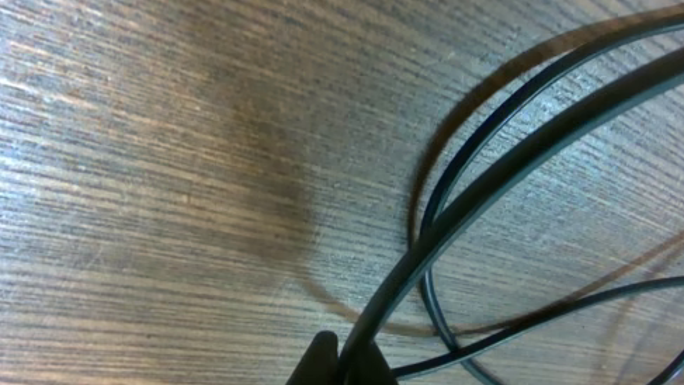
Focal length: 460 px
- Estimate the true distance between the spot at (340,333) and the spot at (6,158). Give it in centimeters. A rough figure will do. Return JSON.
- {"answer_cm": 8}
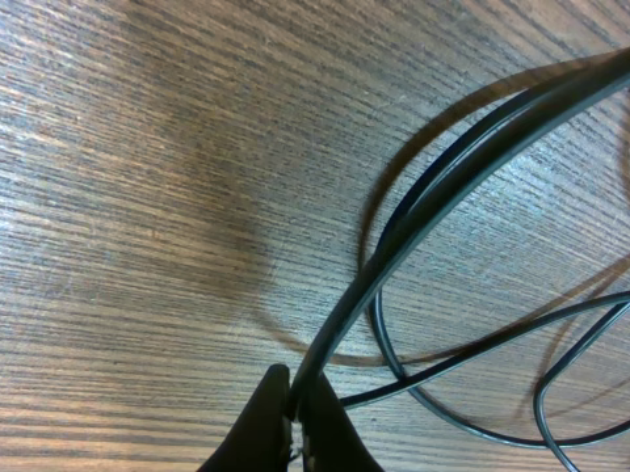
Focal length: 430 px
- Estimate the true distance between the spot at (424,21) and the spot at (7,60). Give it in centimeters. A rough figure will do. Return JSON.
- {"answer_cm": 7}
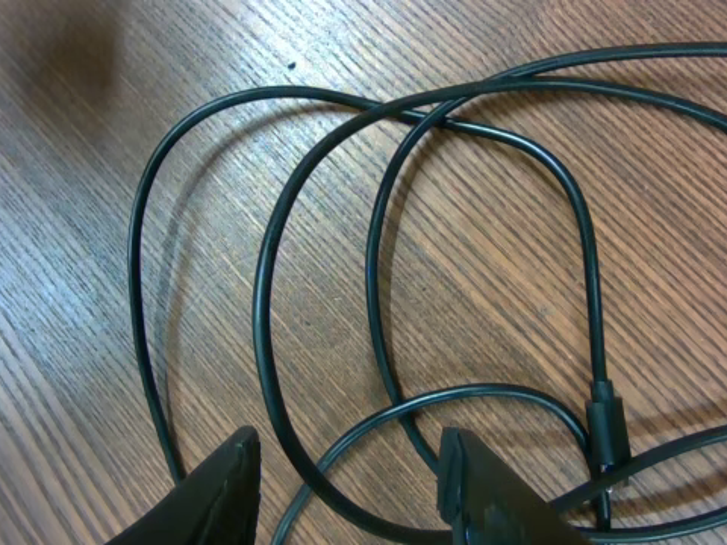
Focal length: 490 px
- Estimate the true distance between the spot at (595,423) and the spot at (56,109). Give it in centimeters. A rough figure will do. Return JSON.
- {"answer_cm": 19}
